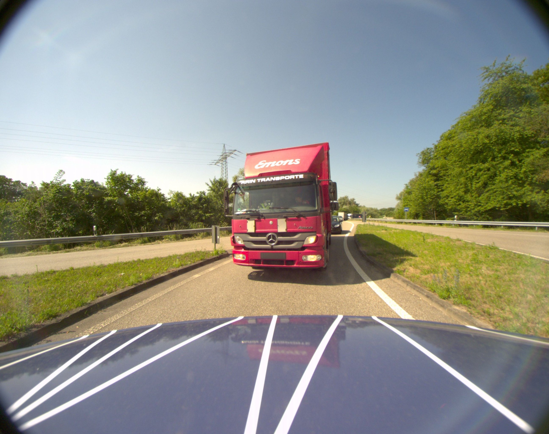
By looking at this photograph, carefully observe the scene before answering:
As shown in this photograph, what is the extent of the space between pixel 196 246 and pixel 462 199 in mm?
36311

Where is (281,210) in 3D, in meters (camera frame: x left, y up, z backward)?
(-0.18, 0.24, -5.62)

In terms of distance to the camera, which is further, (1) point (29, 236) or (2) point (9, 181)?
(2) point (9, 181)

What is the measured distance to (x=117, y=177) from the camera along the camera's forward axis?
1616 centimetres

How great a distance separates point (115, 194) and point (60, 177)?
11.4 ft

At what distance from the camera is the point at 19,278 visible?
20.0 feet

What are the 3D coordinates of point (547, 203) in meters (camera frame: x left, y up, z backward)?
(-27.44, 1.62, -19.43)

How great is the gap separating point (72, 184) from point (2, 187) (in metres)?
95.2

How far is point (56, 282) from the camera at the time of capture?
5165 millimetres

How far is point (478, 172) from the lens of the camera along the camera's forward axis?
2309cm

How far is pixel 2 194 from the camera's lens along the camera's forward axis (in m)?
68.7

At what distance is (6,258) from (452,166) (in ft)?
151

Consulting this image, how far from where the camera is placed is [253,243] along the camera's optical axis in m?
4.36

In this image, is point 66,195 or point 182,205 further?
point 182,205

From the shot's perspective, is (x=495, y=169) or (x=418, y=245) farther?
(x=495, y=169)

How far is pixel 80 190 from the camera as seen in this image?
16.5 metres

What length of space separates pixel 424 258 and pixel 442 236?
834 centimetres

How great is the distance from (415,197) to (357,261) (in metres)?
32.8

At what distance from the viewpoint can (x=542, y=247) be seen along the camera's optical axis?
8.06 meters

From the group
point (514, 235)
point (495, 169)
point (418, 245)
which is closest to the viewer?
point (418, 245)

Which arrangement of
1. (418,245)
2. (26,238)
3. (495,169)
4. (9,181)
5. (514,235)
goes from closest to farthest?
(418,245)
(514,235)
(26,238)
(495,169)
(9,181)

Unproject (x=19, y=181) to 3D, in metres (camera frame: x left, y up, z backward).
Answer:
(96.35, 14.16, -72.55)

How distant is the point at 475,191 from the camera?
2444cm
